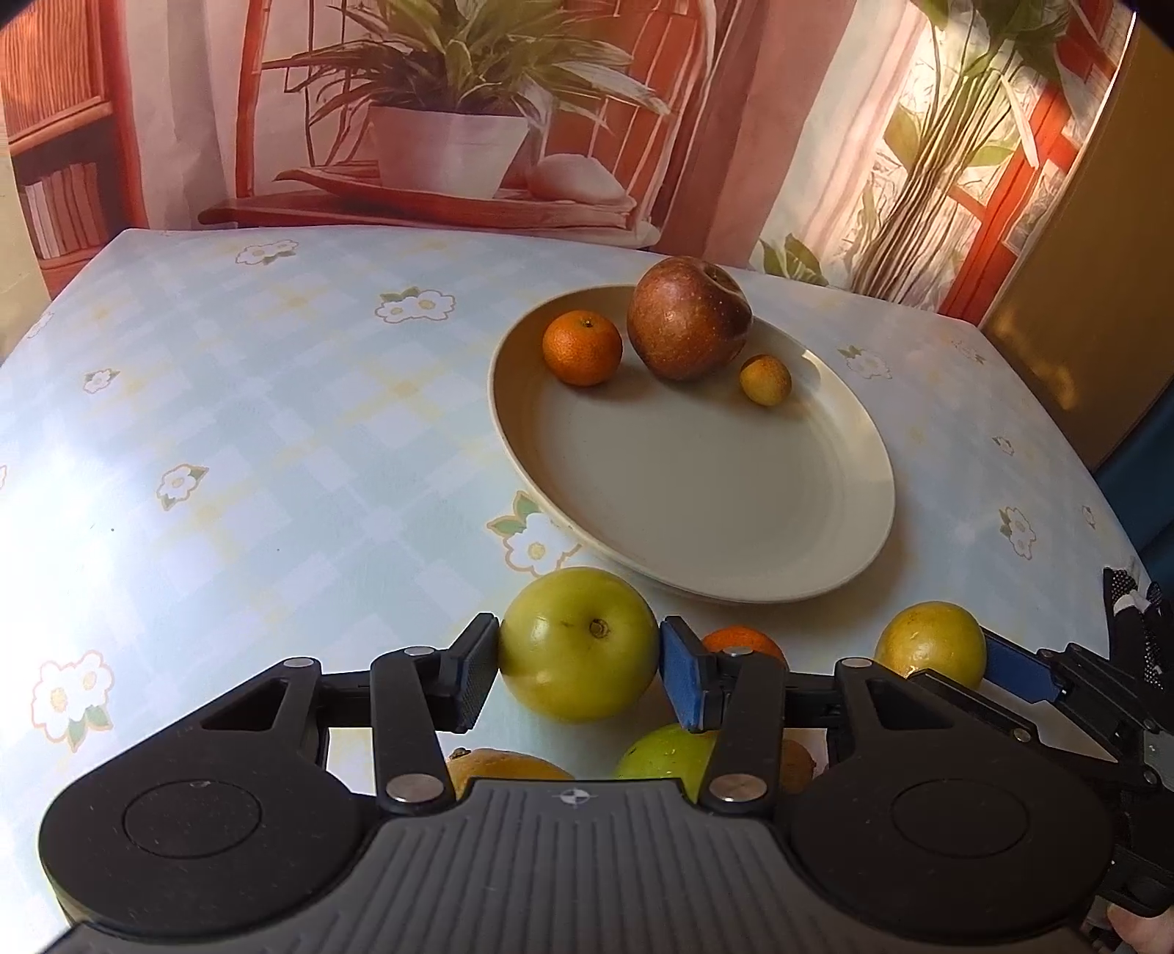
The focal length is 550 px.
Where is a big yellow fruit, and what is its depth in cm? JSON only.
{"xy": [580, 643], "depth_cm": 13.0}
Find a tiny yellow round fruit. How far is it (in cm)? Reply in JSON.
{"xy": [931, 634], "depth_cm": 16.4}
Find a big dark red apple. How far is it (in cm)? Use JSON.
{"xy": [690, 316], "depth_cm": 24.2}
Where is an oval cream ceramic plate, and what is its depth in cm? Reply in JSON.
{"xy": [719, 494], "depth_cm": 23.7}
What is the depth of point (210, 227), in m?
0.41
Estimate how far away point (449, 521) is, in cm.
20.9
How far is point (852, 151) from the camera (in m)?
0.42
